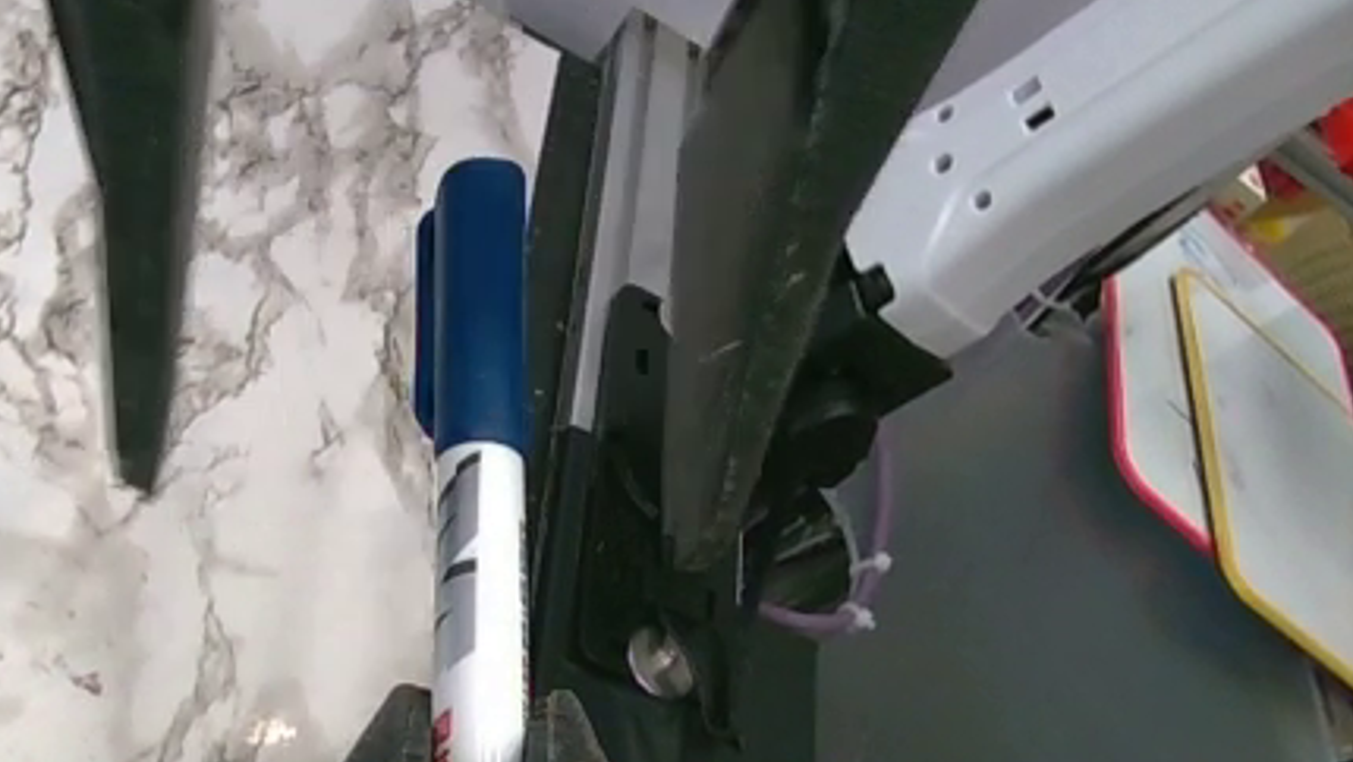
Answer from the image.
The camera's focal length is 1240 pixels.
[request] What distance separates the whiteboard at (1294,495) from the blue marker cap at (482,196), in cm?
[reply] 79.2 centimetres
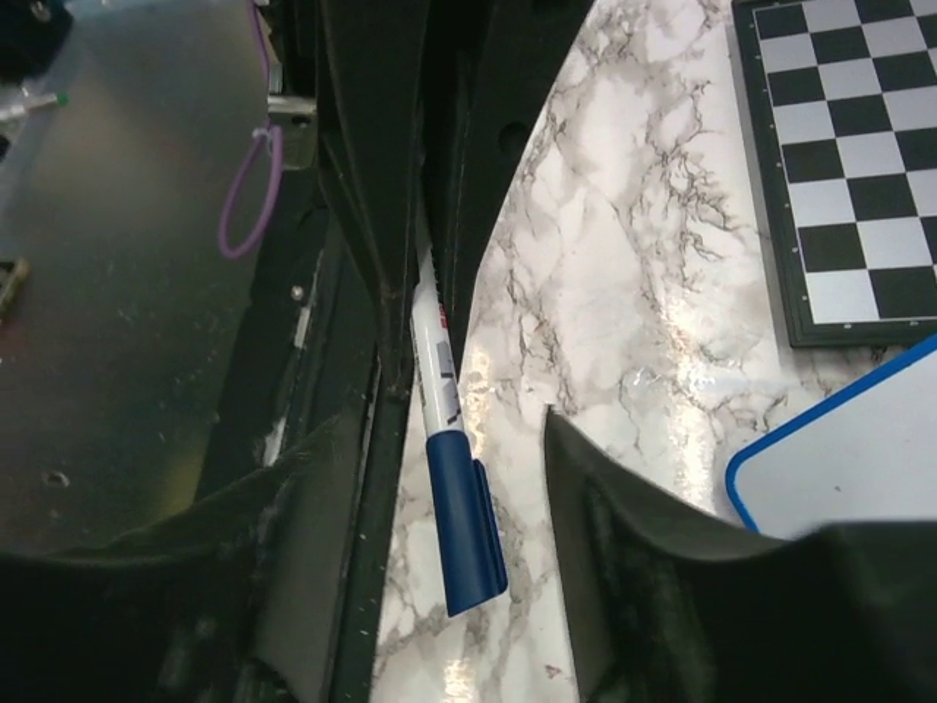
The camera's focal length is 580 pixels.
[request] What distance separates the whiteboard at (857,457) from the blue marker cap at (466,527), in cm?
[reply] 23.2 centimetres
